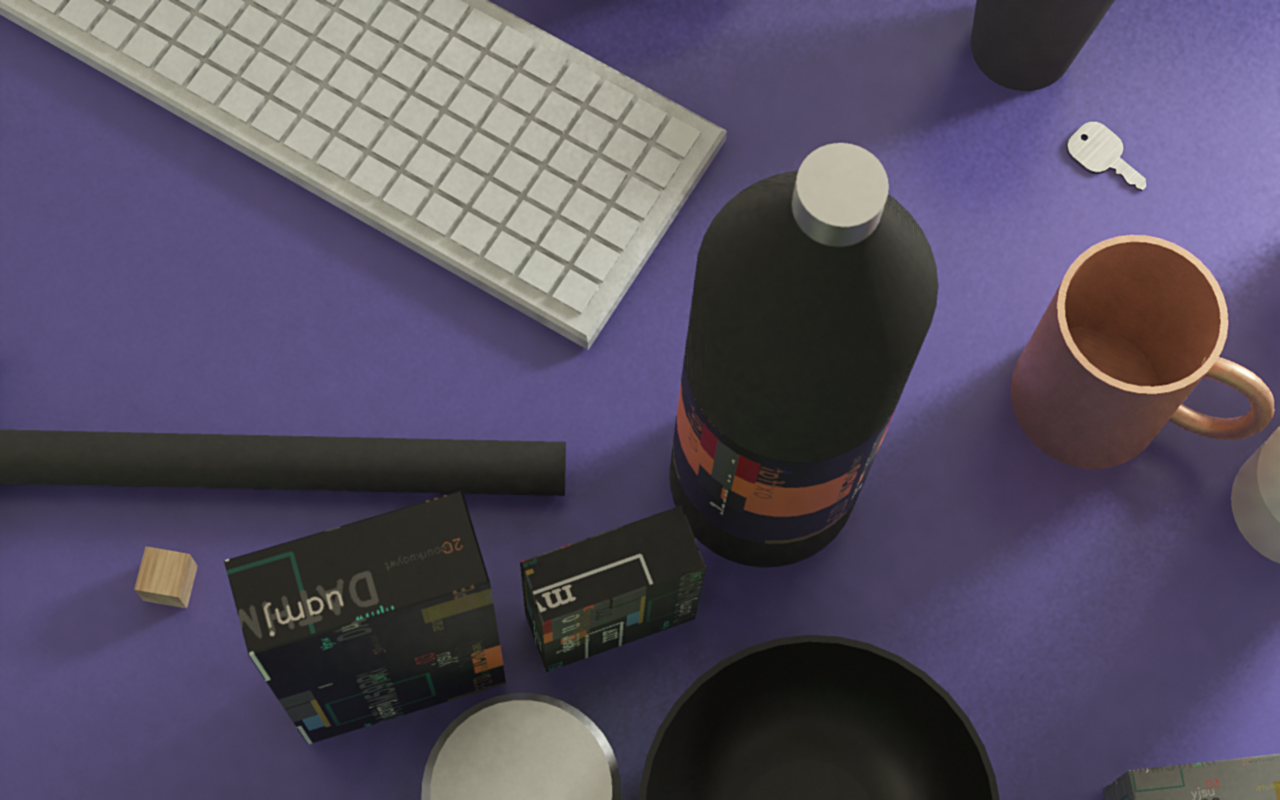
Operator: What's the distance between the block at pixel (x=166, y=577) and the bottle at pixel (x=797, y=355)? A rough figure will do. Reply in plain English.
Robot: My estimate is 345 mm.
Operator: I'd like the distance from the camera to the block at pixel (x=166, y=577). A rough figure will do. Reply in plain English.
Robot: Its depth is about 927 mm.
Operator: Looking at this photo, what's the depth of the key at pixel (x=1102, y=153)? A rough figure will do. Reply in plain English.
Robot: 1030 mm or so.
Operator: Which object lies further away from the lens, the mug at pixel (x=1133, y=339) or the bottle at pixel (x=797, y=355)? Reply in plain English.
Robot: The mug, by depth.
